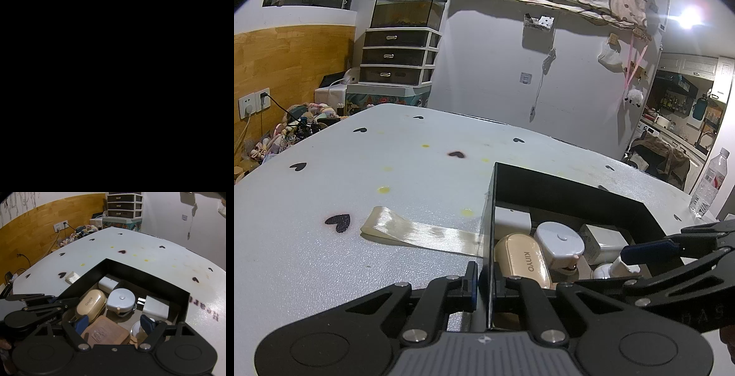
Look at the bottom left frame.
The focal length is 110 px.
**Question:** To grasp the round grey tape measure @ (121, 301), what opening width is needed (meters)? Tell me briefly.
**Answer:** The estimated width of the round grey tape measure @ (121, 301) is 0.061 meters.

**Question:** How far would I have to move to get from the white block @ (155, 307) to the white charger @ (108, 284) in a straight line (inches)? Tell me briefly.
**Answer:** The estimated distance from the white charger @ (108, 284) to the white block @ (155, 307) is 4.5 inches.

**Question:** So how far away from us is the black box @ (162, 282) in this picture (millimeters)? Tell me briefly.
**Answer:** Along the camera's viewing axis, the black box @ (162, 282) is 188 millimeters out.

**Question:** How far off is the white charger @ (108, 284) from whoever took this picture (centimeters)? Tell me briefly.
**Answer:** From the lens, the white charger @ (108, 284) is about 23.9 centimeters away.

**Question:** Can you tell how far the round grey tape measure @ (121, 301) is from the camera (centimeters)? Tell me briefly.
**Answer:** The estimated depth of the round grey tape measure @ (121, 301) from the camera is 20.3 centimeters.

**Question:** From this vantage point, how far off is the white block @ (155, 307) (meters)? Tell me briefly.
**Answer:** The distance from the camera to the white block @ (155, 307) is 0.190 meters.

